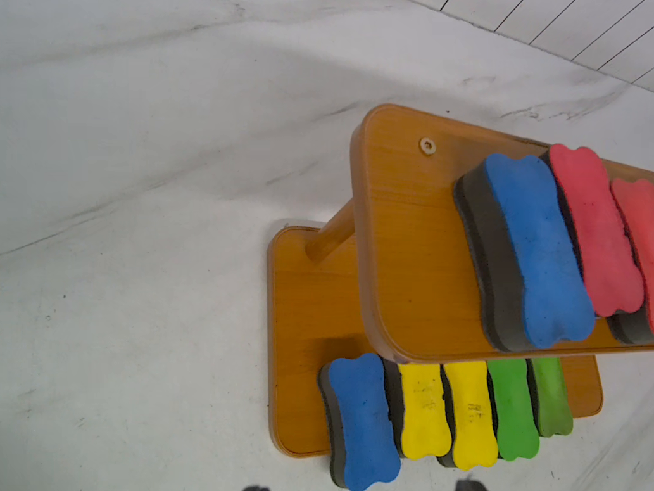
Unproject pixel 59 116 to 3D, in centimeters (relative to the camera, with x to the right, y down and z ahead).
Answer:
(-15.7, -7.1, 26.4)

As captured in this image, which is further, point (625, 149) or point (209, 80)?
point (625, 149)

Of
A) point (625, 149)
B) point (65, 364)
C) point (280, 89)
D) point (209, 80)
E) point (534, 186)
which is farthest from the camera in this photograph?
point (625, 149)

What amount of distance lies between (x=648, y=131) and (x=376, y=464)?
0.565 m

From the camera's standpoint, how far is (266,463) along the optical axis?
24.8cm

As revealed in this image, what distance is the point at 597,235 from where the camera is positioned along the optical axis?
170mm

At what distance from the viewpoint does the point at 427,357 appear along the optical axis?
14.7 centimetres

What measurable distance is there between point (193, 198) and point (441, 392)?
0.652ft

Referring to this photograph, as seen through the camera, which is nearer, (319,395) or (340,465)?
(340,465)

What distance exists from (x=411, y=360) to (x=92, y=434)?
0.577 feet

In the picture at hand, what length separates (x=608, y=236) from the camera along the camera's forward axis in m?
0.173

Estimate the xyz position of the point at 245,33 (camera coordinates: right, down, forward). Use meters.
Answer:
(-0.060, -0.152, 0.336)

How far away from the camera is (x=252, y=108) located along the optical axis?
317mm

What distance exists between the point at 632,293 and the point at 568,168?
0.182ft

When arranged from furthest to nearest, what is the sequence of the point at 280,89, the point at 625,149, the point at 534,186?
the point at 625,149 → the point at 280,89 → the point at 534,186

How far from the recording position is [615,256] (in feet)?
0.562

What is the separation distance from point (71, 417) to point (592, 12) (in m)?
0.607

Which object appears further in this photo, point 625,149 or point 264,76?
point 625,149

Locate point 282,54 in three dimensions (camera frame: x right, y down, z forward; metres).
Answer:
(-0.033, -0.141, 0.344)

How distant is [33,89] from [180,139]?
0.269 ft

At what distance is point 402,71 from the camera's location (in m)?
0.393

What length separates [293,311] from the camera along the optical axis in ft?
0.899

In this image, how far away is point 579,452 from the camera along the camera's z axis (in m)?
0.343
